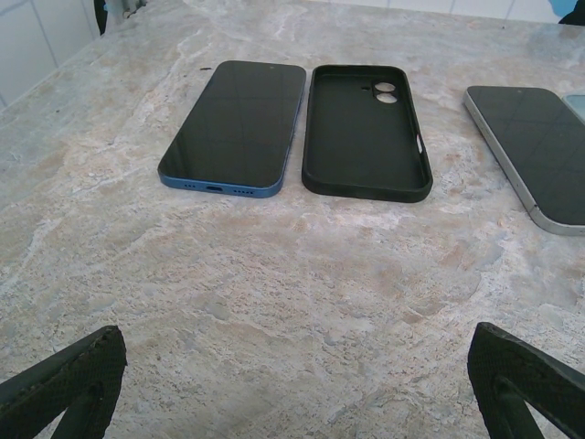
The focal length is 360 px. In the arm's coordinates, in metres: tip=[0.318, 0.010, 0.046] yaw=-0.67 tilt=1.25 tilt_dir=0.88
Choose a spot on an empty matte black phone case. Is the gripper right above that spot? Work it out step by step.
Empty matte black phone case: at (366, 131)
Going straight down, the gripper lands at: (289, 399)
Gap right in the image: about 0.050 m
Gap up in the image: about 0.164 m
Image right, in the arm's axes = (cos(yaw), sin(yaw)) = (cos(-0.67), sin(-0.67)) = (0.784, -0.621)
Image up, in the arm's axes = (-sin(yaw), cos(yaw)) = (0.621, 0.784)
Move = gap right * image right + gap up * image up = 0.050 * (0.784, -0.621) + 0.164 * (0.621, 0.784) = (0.141, 0.098) m
Goal = tip + move = (0.318, 0.010) + (0.141, 0.098) = (0.459, 0.108) m
Length of the move = sqrt(0.141^2 + 0.098^2) = 0.172 m
Lined up (within 0.02 m)? 0.172 >= 0.02, so no
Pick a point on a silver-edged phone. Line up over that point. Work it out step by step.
Silver-edged phone: at (535, 151)
Going straight down, the gripper lands at: (289, 399)
Gap right in the image: about 0.154 m
Gap up in the image: about 0.144 m
Image right, in the arm's axes = (cos(yaw), sin(yaw)) = (cos(-0.67), sin(-0.67)) = (0.784, -0.621)
Image up, in the arm's axes = (-sin(yaw), cos(yaw)) = (0.621, 0.784)
Move = gap right * image right + gap up * image up = 0.154 * (0.784, -0.621) + 0.144 * (0.621, 0.784) = (0.210, 0.017) m
Goal = tip + move = (0.318, 0.010) + (0.210, 0.017) = (0.528, 0.027) m
Length of the move = sqrt(0.210^2 + 0.017^2) = 0.211 m
Already lined up (within 0.02 m)? 0.211 >= 0.02, so no
